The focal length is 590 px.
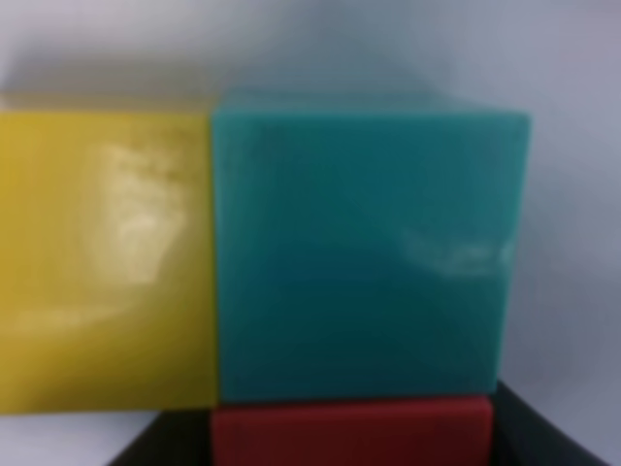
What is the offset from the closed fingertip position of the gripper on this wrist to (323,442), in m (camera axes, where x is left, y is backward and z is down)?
(0.001, 0.030, 0.002)

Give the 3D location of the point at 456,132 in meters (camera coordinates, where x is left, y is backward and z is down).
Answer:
(-0.020, -0.081, -0.014)

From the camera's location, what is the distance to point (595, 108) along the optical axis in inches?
4.49

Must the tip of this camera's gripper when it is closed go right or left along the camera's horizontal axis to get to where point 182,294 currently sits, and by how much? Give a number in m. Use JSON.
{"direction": "left", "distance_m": 0.022}

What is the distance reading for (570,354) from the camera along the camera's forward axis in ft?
0.420

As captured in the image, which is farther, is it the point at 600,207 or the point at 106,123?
the point at 600,207

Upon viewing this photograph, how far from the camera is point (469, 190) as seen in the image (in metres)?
0.085

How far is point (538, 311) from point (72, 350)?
9.0 cm

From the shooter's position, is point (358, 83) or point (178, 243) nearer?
point (178, 243)

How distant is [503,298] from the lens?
8.9 cm

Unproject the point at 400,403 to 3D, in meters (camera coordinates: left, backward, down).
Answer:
(-0.013, -0.091, 0.026)

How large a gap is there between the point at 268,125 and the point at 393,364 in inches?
1.58

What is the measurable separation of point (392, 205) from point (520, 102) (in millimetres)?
43

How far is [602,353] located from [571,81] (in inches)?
2.32

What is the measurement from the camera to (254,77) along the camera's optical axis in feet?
0.354

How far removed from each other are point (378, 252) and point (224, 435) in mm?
35

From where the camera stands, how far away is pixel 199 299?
0.087 metres

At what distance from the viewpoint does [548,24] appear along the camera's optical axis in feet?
0.356

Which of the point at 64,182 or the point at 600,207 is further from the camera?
the point at 600,207

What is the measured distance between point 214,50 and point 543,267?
77 mm

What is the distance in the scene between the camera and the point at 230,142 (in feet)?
0.269

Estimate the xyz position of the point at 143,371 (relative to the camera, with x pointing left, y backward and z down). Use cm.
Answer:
(2.5, -8.9, 2.1)

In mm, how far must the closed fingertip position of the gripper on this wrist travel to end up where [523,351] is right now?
43

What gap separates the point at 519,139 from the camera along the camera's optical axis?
82mm
